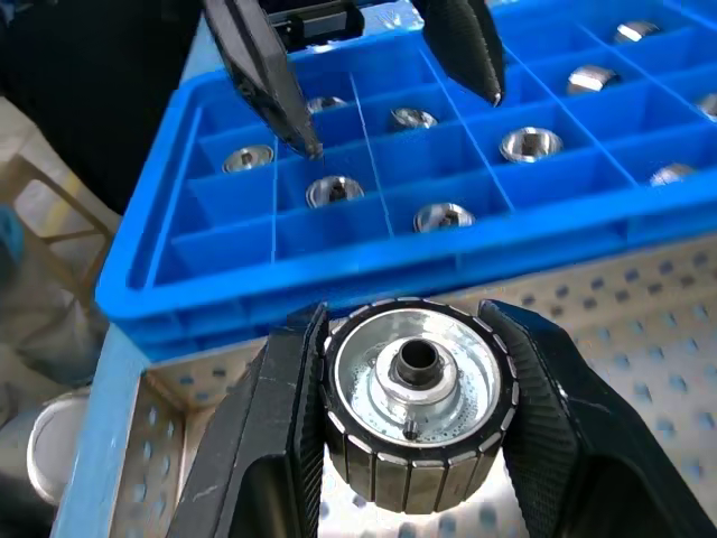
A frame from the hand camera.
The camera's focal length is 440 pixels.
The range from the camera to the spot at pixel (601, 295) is 178 mm.
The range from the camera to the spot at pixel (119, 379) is 218 mm.
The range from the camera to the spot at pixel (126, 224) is 207 mm.
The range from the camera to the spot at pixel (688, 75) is 233 mm.
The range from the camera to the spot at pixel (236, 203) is 254 mm.
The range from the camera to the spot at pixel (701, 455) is 156 mm.
